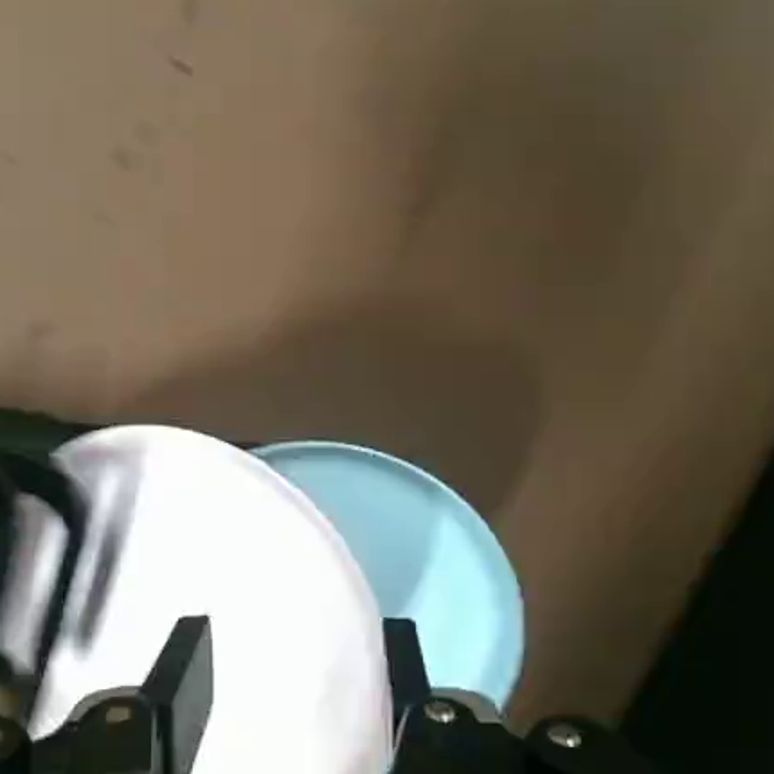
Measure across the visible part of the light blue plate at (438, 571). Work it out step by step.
Real size ~ 14.4 cm
Opposite edges: (336, 442), (516, 678)
Apparent size = sqrt((516 - 336)**2 + (678 - 442)**2) = 297 px
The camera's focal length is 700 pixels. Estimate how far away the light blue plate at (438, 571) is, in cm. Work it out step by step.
Depth = focal length * real size / apparent size = 700 * 14.4 / 297 = 33.9 cm
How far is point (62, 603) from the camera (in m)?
0.27
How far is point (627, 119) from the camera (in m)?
0.39
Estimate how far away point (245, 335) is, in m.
0.33
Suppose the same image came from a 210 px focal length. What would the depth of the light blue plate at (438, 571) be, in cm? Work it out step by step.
Depth = focal length * real size / apparent size = 210 * 14.4 / 297 = 10.2 cm
